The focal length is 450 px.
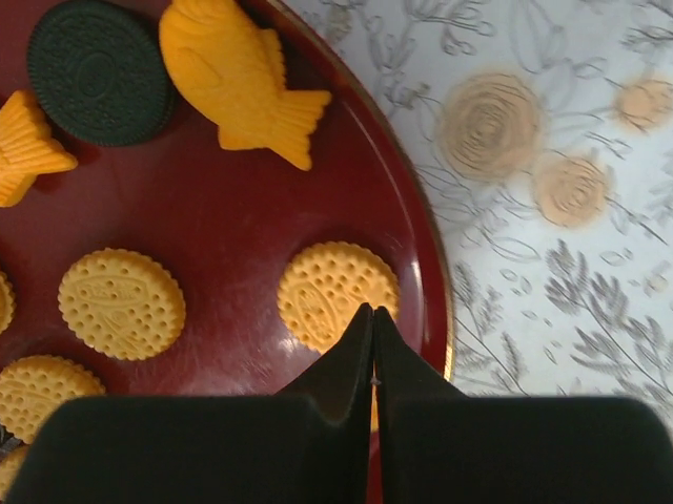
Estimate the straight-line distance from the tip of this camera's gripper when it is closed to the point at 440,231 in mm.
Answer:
49

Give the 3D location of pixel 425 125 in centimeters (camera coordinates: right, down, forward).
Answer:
(3.3, -4.6, 16.3)

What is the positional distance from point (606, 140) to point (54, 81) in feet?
0.631

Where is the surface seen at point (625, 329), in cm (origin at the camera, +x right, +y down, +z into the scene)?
(12.6, 3.4, 18.4)

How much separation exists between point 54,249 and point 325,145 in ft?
0.389

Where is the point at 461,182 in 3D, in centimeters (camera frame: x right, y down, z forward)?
(4.8, -2.7, 16.9)

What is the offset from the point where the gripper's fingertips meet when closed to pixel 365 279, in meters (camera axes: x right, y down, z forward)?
(-0.002, -0.010, 0.023)

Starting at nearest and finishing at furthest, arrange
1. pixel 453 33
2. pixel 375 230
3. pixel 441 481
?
pixel 441 481 < pixel 453 33 < pixel 375 230

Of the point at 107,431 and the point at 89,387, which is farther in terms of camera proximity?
the point at 89,387

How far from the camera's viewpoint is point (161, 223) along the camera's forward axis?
0.600 feet

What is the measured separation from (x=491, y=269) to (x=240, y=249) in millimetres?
102

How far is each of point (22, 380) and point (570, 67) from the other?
25.1 cm

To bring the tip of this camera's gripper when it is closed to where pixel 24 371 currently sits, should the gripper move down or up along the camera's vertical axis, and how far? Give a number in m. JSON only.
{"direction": "down", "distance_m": 0.030}

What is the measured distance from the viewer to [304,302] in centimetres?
17.9

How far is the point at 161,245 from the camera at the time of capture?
18.6cm

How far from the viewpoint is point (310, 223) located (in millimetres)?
176

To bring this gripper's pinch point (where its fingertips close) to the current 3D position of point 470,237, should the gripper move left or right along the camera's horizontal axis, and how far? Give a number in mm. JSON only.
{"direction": "right", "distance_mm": 41}

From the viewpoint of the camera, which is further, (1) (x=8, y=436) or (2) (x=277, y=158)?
(1) (x=8, y=436)

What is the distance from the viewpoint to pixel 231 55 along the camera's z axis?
0.143 m

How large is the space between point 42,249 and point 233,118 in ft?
0.340

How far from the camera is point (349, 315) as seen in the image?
17.7cm

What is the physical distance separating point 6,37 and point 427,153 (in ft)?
0.497

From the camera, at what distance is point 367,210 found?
17.1cm

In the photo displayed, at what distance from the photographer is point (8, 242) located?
0.194 m

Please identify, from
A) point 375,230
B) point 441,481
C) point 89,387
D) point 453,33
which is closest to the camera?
point 441,481

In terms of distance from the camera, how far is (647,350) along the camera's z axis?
18.6 centimetres

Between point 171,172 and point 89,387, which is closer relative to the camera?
point 171,172
